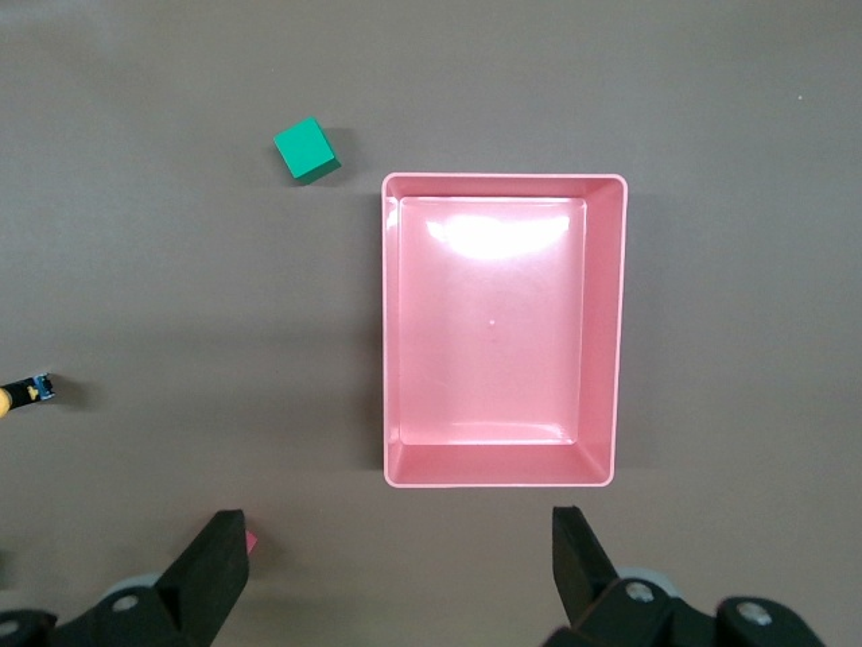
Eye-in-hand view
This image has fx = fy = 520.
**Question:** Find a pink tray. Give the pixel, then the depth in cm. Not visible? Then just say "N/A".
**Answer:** column 501, row 464, 58.6 centimetres

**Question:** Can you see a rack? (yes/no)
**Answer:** no

